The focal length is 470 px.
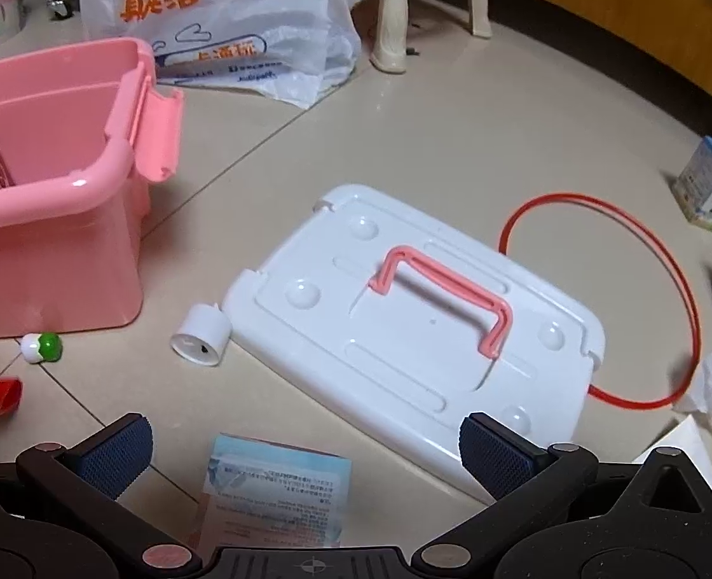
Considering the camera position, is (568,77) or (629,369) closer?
(629,369)

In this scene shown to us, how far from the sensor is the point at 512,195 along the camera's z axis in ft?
1.625

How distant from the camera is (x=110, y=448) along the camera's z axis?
0.321 ft

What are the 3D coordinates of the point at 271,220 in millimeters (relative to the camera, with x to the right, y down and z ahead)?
(-75, -62, 415)

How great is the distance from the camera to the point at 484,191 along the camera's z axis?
1.607 feet

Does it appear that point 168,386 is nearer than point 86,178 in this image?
No

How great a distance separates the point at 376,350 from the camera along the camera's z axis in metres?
0.331

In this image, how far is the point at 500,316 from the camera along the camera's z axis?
0.328 m

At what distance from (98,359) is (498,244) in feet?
1.200

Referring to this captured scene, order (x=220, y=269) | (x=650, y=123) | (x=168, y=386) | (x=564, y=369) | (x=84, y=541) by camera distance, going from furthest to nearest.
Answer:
(x=650, y=123) > (x=220, y=269) > (x=564, y=369) > (x=168, y=386) > (x=84, y=541)

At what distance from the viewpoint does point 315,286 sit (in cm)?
35.6

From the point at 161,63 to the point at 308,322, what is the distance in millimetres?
404

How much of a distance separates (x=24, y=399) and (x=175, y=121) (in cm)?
22.7

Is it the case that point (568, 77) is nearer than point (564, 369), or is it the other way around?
point (564, 369)

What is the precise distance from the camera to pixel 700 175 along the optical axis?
52.4 centimetres

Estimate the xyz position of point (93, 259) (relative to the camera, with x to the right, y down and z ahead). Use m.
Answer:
(-0.156, -0.019, 0.252)

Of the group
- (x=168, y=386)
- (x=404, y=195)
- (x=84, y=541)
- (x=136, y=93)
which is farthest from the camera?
(x=404, y=195)

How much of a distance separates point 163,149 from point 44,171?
0.592 ft

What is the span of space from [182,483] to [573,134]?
65.4cm

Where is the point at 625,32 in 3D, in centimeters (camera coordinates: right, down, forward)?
(52.5, -48.5, 69.8)

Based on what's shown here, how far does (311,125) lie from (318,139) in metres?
0.028

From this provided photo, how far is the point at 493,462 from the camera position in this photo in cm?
11.1

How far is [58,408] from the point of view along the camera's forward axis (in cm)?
27.9
